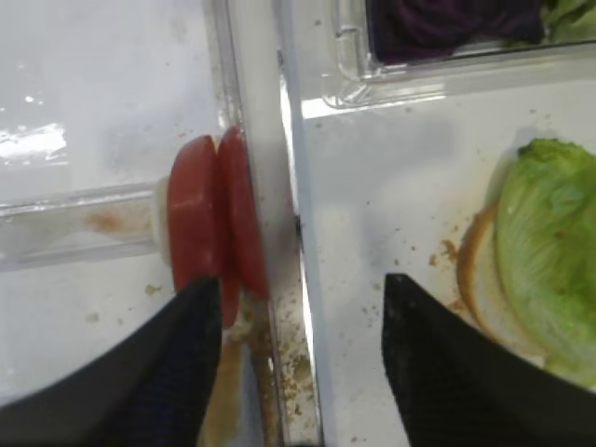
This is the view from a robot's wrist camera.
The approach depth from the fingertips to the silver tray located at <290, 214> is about 125 millimetres.
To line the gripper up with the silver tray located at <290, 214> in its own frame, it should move 5 millimetres left and 26 millimetres down.
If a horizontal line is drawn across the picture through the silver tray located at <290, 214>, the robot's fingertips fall below it.
